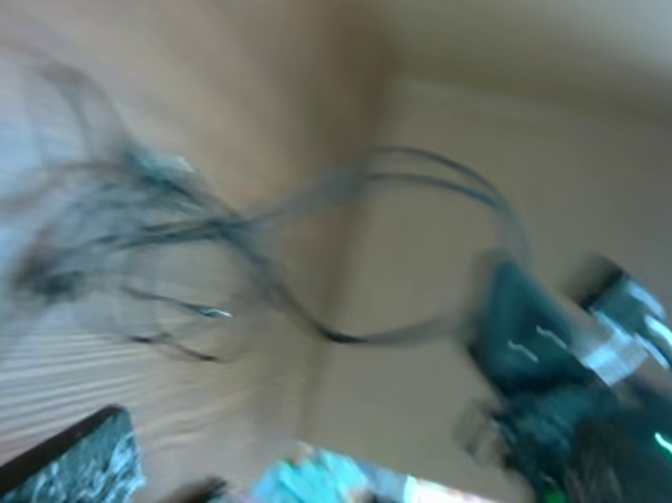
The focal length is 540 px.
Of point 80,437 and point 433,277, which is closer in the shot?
point 80,437

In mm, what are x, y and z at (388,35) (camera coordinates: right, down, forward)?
(94, -384, 941)

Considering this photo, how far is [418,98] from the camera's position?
111.2 centimetres

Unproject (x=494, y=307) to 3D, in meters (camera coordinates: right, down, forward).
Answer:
(0.102, 0.036, 0.339)

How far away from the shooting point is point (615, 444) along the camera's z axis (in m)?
0.08

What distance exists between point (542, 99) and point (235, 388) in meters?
0.79

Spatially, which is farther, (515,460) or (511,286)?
(515,460)

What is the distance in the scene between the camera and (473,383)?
1.02m

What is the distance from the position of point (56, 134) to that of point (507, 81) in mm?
867

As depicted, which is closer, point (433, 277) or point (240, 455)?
point (240, 455)

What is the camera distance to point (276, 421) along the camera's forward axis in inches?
35.58

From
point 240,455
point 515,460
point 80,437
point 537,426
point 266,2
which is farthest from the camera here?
point 240,455

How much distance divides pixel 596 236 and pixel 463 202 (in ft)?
0.85

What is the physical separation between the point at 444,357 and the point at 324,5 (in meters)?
0.68

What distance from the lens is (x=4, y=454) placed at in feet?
1.20

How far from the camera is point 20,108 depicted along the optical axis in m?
0.31

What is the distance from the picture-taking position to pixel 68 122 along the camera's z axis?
34.4cm

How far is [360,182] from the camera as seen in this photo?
101.2 centimetres

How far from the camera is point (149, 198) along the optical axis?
1.441 ft

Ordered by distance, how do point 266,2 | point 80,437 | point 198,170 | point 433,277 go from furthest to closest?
point 433,277 → point 266,2 → point 198,170 → point 80,437

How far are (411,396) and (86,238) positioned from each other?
792mm

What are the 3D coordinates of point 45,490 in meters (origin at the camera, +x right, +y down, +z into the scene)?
(-0.039, 0.032, 0.073)

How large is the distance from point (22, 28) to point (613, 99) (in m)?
0.95
